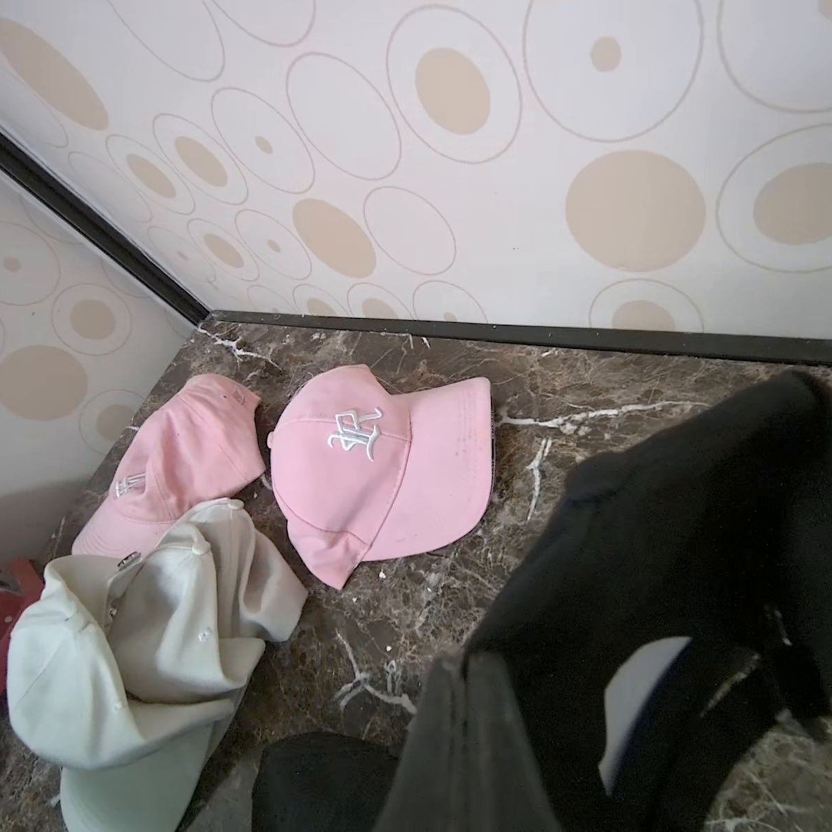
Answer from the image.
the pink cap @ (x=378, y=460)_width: 18.6 cm
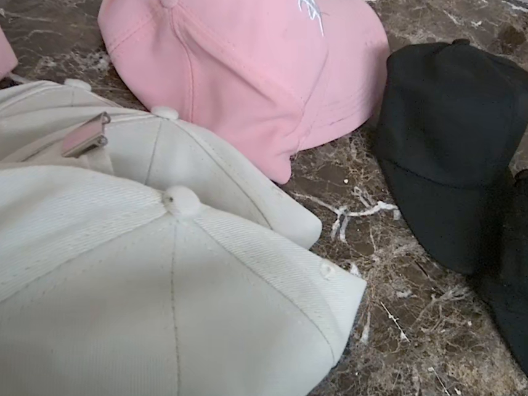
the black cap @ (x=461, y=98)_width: 13.3 cm
